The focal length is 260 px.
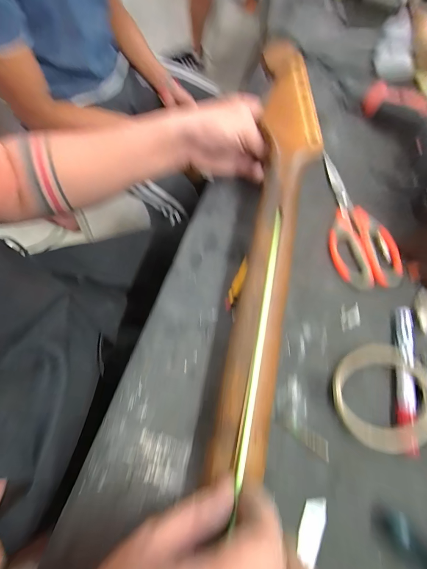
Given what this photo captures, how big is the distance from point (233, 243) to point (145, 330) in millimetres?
148

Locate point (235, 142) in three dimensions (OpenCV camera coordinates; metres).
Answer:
(0.026, -0.172, 0.318)

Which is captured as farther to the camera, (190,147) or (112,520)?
(190,147)

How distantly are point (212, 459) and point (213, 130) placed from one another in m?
0.337

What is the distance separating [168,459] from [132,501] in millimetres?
41

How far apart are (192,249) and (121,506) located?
0.257m

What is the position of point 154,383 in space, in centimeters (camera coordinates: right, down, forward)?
(-6.0, 10.1, 26.6)

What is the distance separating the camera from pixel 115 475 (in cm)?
23.6

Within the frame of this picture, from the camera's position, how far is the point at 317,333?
0.963 ft

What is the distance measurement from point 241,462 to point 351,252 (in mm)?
264

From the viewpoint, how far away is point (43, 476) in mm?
237

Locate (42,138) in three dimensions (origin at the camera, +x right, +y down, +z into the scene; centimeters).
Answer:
(-22.0, -18.8, 33.9)

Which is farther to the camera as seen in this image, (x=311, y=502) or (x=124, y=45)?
(x=124, y=45)

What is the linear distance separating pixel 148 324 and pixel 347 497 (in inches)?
9.93

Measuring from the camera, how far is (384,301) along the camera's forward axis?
0.305m

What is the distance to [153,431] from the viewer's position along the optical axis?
250 millimetres

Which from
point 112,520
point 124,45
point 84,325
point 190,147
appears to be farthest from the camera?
point 124,45

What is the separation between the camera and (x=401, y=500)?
23.0 cm

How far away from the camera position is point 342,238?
33.3 cm

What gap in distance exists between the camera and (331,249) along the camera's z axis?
32.2cm

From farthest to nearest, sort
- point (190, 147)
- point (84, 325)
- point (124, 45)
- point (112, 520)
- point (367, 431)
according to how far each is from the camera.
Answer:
point (124, 45)
point (84, 325)
point (190, 147)
point (367, 431)
point (112, 520)

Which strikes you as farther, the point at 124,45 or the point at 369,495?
the point at 124,45

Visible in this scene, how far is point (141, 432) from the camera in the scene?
9.82 inches
